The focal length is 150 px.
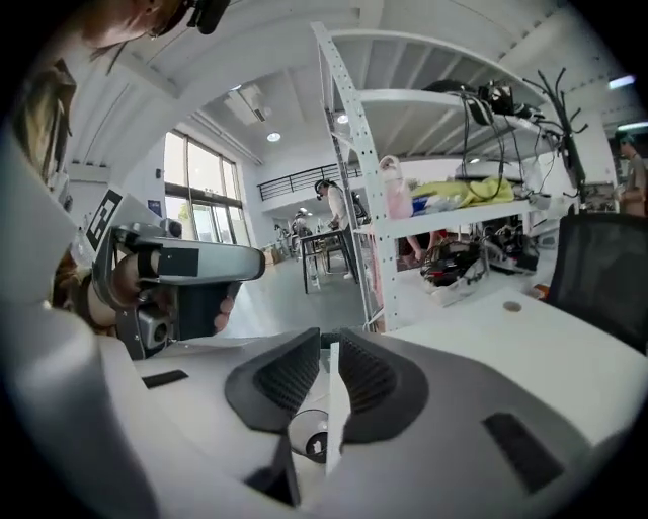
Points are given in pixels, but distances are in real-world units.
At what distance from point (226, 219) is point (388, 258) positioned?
19.787 feet

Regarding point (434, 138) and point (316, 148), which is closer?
point (434, 138)

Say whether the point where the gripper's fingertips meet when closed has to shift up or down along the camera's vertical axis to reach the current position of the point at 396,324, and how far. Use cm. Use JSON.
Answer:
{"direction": "down", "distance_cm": 18.0}

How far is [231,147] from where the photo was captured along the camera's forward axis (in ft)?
15.12

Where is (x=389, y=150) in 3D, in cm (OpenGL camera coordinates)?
(38.0, 63.7, -79.0)

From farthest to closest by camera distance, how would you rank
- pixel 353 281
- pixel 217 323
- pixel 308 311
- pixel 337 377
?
pixel 353 281
pixel 308 311
pixel 337 377
pixel 217 323

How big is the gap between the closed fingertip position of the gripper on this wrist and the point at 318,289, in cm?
204.7

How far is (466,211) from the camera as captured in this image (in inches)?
14.87

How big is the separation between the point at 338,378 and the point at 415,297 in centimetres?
56.8

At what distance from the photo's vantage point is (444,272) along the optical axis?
2.074 feet

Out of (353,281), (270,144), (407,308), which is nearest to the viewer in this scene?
(407,308)

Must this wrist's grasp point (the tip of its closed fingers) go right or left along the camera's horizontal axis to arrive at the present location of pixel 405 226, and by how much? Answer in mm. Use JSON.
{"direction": "right", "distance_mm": 231}

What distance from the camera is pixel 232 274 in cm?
10.4

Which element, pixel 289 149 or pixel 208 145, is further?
pixel 289 149

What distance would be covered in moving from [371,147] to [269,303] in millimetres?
2020

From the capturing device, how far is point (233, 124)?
12.470 feet

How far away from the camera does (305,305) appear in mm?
1672

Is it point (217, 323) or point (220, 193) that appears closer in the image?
point (217, 323)

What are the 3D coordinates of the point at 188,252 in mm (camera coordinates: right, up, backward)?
(-99, 1, -88)

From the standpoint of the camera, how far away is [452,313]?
0.47 meters

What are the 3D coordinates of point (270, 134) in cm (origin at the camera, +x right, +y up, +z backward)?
(-226.8, 488.5, -504.9)

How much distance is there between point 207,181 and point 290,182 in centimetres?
342.6

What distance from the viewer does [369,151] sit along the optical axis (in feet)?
1.22

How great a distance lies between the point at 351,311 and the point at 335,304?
0.806 feet

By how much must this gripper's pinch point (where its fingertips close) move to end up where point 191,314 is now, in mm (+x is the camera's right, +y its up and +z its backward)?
(-125, -6, -9)

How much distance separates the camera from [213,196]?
4266 millimetres

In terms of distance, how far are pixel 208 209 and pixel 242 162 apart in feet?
9.34
